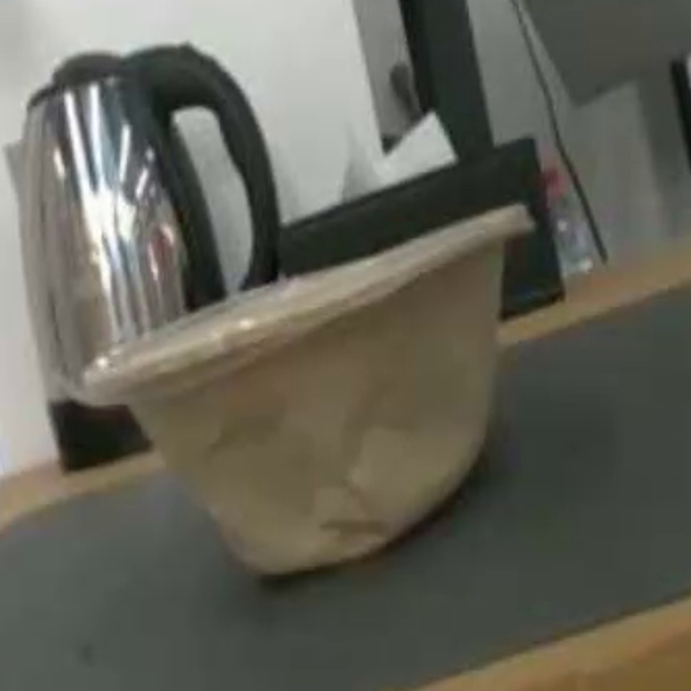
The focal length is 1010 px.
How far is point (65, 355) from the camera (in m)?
0.783
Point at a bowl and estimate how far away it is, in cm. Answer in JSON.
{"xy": [316, 405], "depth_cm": 31.6}
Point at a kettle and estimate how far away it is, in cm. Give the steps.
Location: (123, 260)
Endpoints: (26, 269), (279, 233)
Size in pixels = sqrt((279 - 26)^2 + (269 - 233)^2) = 256 px
Actual size: about 20.0 cm
Distance = focal length * actual size / size in pixels = 1010 * 20.0 / 256 = 78.9 cm
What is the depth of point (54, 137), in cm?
78.4
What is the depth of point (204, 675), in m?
0.309
